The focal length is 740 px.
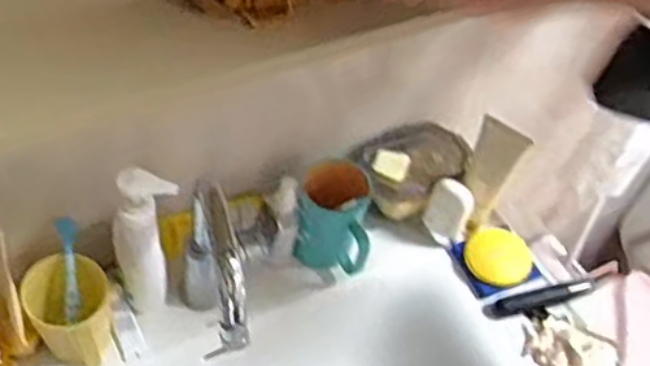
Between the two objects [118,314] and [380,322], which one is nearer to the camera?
[118,314]

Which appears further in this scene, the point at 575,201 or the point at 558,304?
the point at 575,201

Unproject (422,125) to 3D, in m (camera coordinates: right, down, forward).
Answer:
(0.121, -0.070, 0.966)

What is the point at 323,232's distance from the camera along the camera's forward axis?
874 millimetres

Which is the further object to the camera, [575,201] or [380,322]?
[575,201]

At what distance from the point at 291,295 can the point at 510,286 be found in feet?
0.887

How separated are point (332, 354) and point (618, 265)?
0.921 meters

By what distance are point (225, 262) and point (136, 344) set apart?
253 millimetres

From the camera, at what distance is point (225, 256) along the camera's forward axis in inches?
24.24

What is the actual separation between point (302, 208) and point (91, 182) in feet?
0.774

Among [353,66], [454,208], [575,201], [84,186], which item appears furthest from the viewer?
[575,201]

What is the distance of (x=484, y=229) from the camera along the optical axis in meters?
0.966

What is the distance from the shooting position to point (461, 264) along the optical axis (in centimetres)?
93.2

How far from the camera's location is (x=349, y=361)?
926 mm

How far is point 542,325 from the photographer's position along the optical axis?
2.902ft

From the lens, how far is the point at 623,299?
1.570 meters

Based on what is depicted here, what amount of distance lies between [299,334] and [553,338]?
0.304m

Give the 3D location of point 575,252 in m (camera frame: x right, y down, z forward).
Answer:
(0.474, 0.137, 1.451)

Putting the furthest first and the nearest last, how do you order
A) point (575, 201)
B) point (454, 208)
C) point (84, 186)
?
point (575, 201) → point (454, 208) → point (84, 186)

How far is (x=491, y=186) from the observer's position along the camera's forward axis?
0.902 metres

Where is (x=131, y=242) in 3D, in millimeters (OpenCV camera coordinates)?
(-195, 60, 728)

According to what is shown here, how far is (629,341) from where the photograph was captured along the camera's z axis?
1.512 metres

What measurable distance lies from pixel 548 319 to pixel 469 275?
10.5 cm
